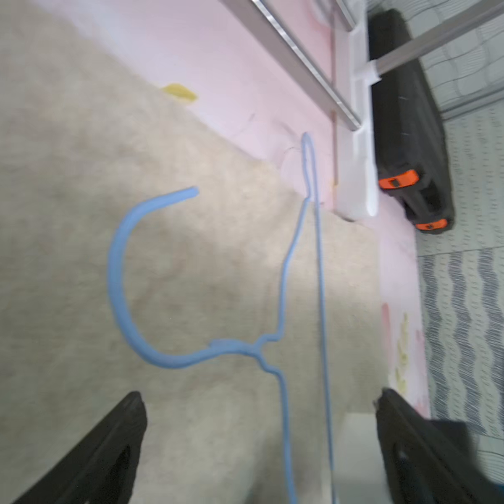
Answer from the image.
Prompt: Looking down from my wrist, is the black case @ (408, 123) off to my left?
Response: no

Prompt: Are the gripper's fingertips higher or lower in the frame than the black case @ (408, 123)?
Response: lower

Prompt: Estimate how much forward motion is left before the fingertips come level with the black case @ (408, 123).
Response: 385 mm

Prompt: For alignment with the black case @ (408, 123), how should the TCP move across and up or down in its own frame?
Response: 216 mm right, 52 mm up

